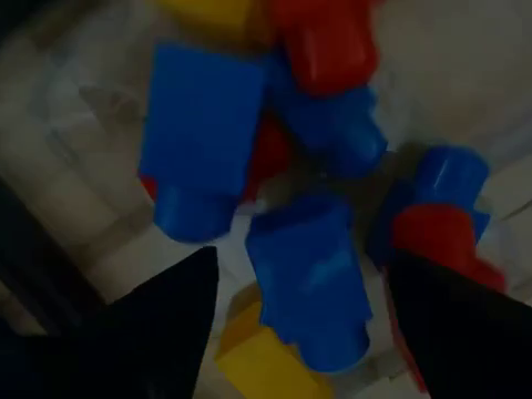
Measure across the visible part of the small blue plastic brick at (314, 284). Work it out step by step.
Physical size ≈ 3.2 cm
Edge pixels: (263, 295), (360, 275)
Size in pixels = √((360 − 263)² + (295 − 275)²) = 99 px
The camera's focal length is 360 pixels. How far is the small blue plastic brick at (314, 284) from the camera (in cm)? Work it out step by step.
Depth = focal length × physical size / size in pixels = 360 × 3.2 / 99 = 11.6 cm
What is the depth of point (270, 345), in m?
0.16
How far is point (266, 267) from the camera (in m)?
0.11
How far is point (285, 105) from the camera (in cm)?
12.9
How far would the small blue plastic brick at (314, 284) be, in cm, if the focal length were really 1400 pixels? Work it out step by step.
Depth = focal length × physical size / size in pixels = 1400 × 3.2 / 99 = 45.3 cm
